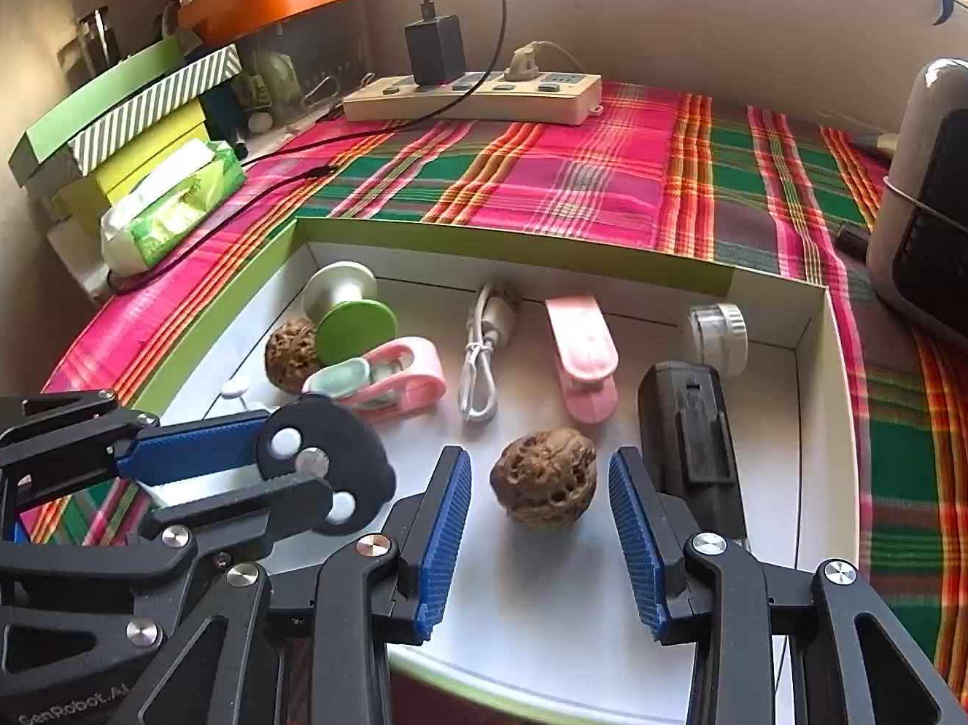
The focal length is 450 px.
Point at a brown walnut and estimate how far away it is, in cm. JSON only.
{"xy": [545, 474], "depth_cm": 11.4}
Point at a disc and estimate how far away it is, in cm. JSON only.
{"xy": [354, 467], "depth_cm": 12.7}
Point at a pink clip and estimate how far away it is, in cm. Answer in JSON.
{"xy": [583, 361], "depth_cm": 13.8}
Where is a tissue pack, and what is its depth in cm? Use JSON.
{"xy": [168, 205], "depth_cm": 25.3}
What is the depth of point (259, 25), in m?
0.33
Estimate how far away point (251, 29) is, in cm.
32.8
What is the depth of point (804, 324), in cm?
15.2
